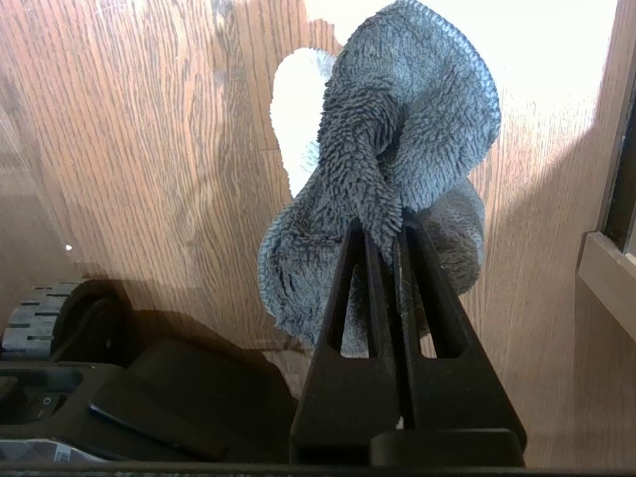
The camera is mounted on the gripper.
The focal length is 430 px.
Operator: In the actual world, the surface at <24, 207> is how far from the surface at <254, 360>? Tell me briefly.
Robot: A string stretched from the surface at <24, 207> to the surface at <254, 360> would measure 32.5 cm.
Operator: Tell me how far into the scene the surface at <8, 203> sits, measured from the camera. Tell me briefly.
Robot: The distance from the camera to the surface at <8, 203> is 49.7 cm.
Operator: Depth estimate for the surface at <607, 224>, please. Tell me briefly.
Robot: From the viewpoint of this photo, the surface at <607, 224> is 44.6 cm away.
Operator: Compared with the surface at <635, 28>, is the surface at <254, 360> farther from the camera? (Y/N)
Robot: Y
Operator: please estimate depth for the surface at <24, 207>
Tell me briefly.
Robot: The surface at <24, 207> is at a depth of 49.8 cm.
